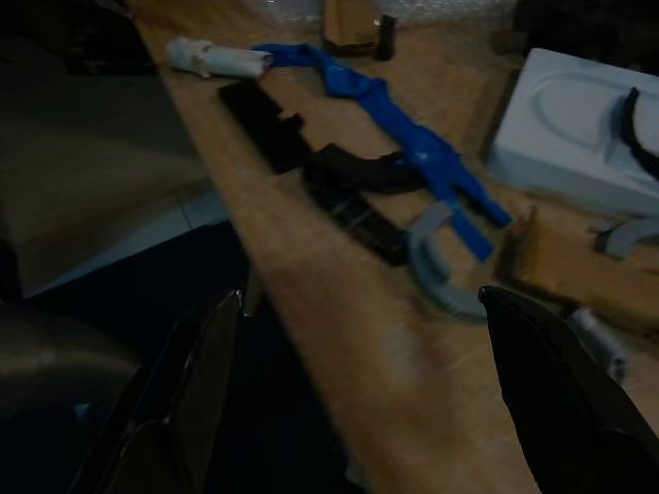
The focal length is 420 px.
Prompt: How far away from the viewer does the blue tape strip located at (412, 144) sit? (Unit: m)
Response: 0.275 m

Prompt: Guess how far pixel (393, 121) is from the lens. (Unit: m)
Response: 0.292 m

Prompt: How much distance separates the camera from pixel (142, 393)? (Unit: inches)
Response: 2.7 in

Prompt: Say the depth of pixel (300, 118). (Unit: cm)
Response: 29.0 cm

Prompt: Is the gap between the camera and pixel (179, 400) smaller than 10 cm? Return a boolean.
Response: true

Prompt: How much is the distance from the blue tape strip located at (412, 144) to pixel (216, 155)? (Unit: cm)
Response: 13.1 cm

